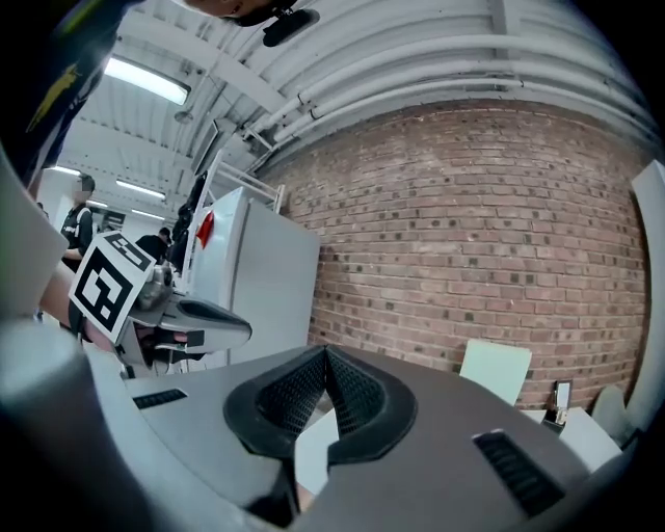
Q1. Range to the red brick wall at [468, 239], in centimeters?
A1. I'd estimate 54.8 cm.

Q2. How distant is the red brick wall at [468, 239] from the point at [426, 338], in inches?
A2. Roughly 18.4 in in a straight line.

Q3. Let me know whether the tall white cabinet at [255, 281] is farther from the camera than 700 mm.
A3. No.

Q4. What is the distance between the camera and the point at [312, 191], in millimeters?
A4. Roughly 1109 mm from the viewpoint.

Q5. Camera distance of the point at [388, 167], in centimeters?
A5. The point at [388, 167] sits about 79.2 cm away.

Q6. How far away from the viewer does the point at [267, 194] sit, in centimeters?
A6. It's roughly 113.9 cm from the lens.

